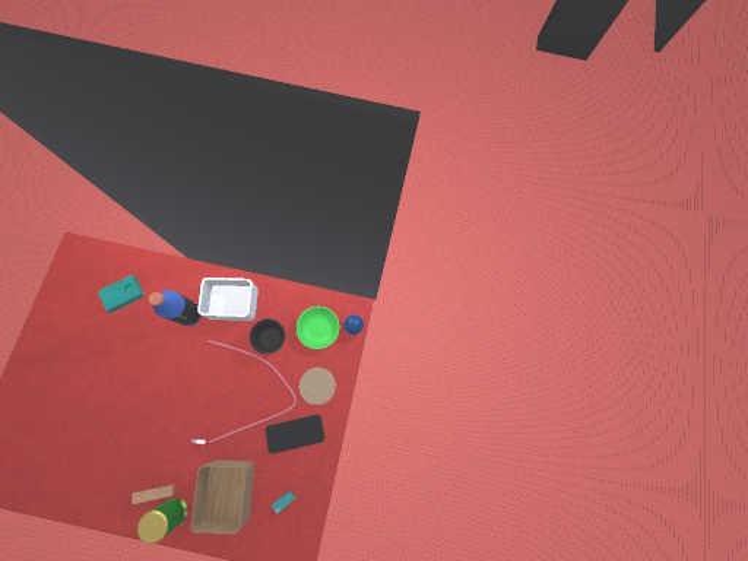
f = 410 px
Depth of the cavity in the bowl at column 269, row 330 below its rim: 4.3 cm
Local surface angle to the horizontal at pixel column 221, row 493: 0°
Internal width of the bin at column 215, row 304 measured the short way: 9.3 cm
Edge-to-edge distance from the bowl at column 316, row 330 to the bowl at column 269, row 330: 3.1 cm
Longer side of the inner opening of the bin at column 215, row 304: 12.4 cm
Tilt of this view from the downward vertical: 15°
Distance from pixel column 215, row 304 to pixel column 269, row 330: 17.3 cm
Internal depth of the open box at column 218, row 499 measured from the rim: 8.3 cm
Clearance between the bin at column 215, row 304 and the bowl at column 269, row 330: 2.8 cm
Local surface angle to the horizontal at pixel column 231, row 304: 0°
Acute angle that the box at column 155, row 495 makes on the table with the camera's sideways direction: 11°
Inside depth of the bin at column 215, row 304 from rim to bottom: 6.4 cm
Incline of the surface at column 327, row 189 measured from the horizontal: 90°
